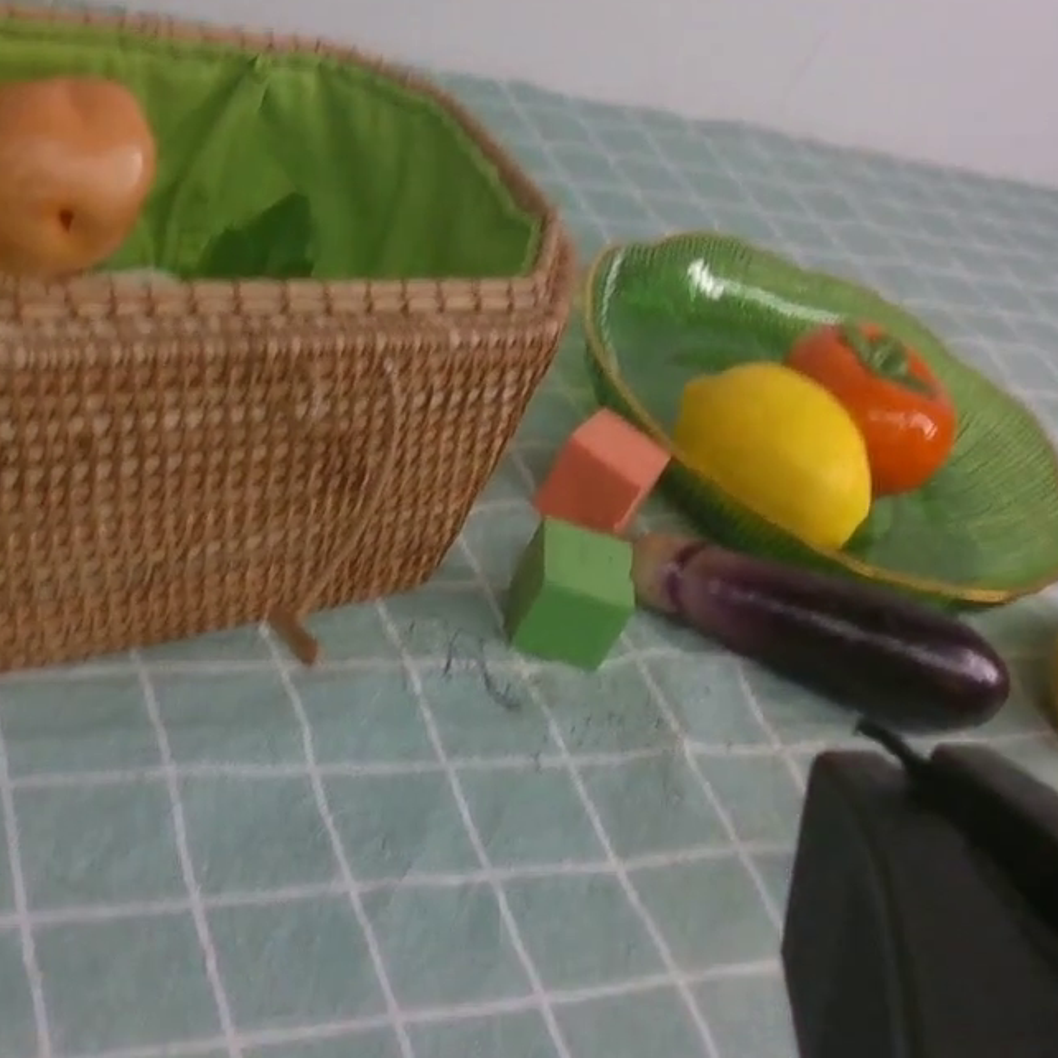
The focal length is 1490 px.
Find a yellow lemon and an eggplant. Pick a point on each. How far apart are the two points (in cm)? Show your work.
Yellow lemon: pixel (765, 434), depth ≈ 59.3 cm
Eggplant: pixel (867, 648), depth ≈ 54.7 cm
Gap across the image ≈ 8.3 cm
Depth gap = 59.3 − 54.7 = 4.6 cm
Distance = √(gap across the image² + depth gap²) = √(8.3² + 4.6²) = 9.5 cm
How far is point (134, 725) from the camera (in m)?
0.448
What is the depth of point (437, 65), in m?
0.896
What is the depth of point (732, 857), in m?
0.479
